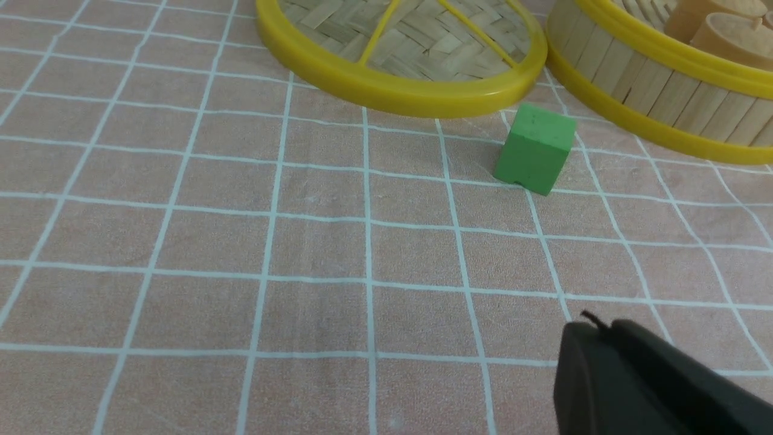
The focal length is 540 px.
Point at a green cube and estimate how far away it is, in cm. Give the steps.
Pixel: (534, 148)
Opposite edges: (521, 185), (551, 112)
Span in pixels = sqrt((551 - 521)^2 + (185 - 112)^2) = 79 px
Real span: about 4.6 cm
Depth = focal length * real span / span in pixels = 540 * 4.6 / 79 = 31.4 cm
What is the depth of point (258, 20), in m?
0.381
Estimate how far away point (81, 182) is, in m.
0.264
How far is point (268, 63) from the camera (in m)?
0.362
